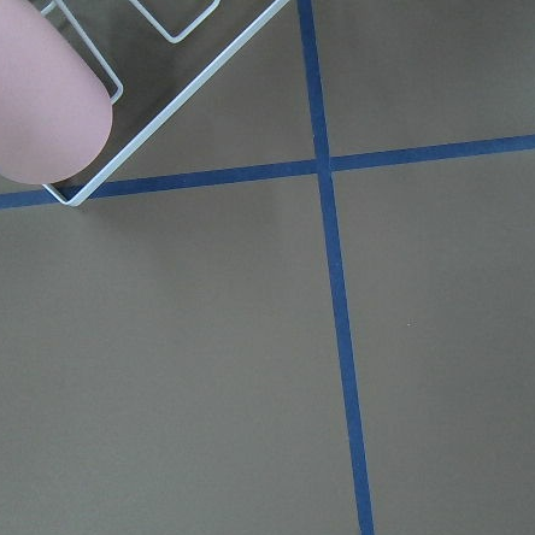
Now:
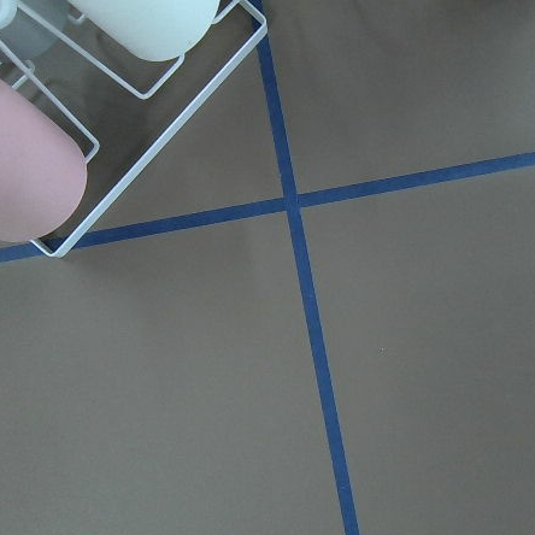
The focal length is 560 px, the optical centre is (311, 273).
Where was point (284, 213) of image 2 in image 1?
[315, 176]
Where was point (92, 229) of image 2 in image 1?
[110, 179]
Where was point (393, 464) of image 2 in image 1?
[410, 444]
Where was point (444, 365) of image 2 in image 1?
[469, 346]
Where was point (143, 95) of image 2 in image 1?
[173, 39]
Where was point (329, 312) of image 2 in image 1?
[355, 283]
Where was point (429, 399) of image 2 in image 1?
[452, 379]
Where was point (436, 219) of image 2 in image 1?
[473, 193]
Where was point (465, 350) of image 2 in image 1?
[493, 331]
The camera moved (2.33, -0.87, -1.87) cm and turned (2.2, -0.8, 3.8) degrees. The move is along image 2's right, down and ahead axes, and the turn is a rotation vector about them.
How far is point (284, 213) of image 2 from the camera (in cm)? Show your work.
Match in image 1: (315, 176)
Lens distortion: small
Corrected for the turn = (315, 176) rotated by (-2.2, 0.8, -3.8) degrees = (317, 198)
Parallax in x = 317 − 284 = 33 px
Pixels from centre = 317 − 311 = 6 px
Depth = (focal length × move right − pixels from centre × move ahead) / parallax = (560 × 2.33 − 6 × (-1.87)) / 33 = (1304.8 − (-11.22)) / 33 = 1316.02 / 33 = 39.9 cm
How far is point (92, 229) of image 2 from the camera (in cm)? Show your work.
Match in image 1: (110, 179)
Lens distortion: small
Corrected for the turn = (110, 179) rotated by (-2.2, 0.8, -3.8) degrees = (115, 214)
Parallax in x = 115 − 92 = 23 px
Pixels from centre = 115 − 311 = -196 px
Depth = (focal length × move right − pixels from centre × move ahead) / parallax = (560 × 2.33 − (-196) × (-1.87)) / 23 = (1304.8 − 366.52) / 23 = 938.28 / 23 = 40.8 cm
